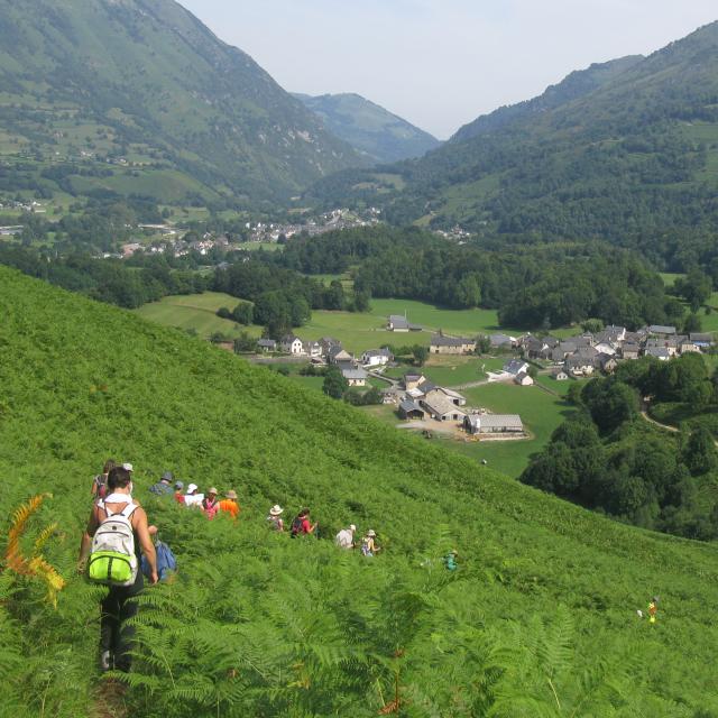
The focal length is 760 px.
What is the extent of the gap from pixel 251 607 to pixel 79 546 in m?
3.31

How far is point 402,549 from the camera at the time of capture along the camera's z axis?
17.2m

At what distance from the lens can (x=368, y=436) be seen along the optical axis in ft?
90.1

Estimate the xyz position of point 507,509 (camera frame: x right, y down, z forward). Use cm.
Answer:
(488, 495, 2491)

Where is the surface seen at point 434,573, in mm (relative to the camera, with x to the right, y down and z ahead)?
(597, 1692, 5977)

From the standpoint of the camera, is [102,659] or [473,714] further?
[102,659]

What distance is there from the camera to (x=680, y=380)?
70.8 meters

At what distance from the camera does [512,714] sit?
16.7 feet

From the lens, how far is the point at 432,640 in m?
5.78

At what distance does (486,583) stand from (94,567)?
1119 cm

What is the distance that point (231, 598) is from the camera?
7324 mm

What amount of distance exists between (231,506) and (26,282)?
64.8 feet

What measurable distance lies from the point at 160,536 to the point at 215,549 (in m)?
0.83

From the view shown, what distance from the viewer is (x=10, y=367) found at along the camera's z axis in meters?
21.0

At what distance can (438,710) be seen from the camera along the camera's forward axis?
504cm

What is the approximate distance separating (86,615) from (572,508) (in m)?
23.8

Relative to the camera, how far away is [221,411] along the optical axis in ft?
77.5

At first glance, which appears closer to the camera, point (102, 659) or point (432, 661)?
point (432, 661)

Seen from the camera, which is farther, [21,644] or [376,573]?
[376,573]

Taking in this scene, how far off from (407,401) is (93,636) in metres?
71.8

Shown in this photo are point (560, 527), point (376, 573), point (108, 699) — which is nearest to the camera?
point (108, 699)

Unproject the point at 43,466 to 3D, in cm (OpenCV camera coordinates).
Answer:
(-636, 216, 1529)

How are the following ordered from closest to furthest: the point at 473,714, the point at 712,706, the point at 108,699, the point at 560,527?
1. the point at 473,714
2. the point at 108,699
3. the point at 712,706
4. the point at 560,527
